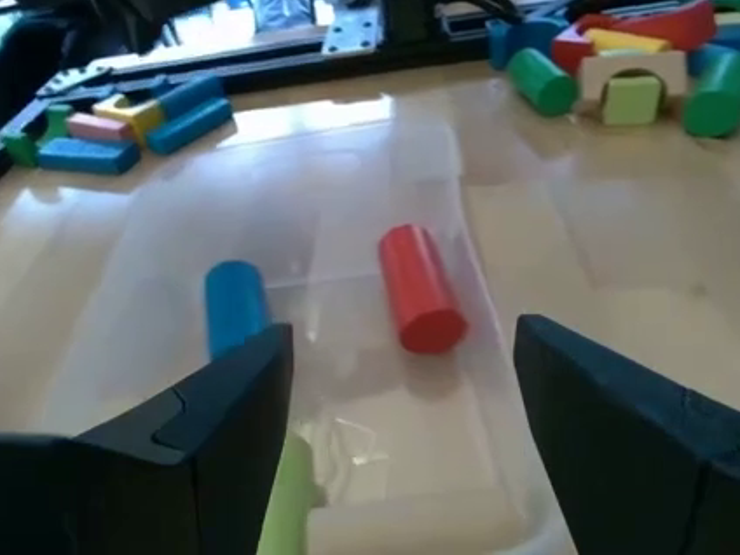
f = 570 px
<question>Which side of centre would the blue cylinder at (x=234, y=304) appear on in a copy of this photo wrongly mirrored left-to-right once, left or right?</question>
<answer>right</answer>
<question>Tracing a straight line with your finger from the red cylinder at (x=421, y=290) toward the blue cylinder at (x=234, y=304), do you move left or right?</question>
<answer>left</answer>
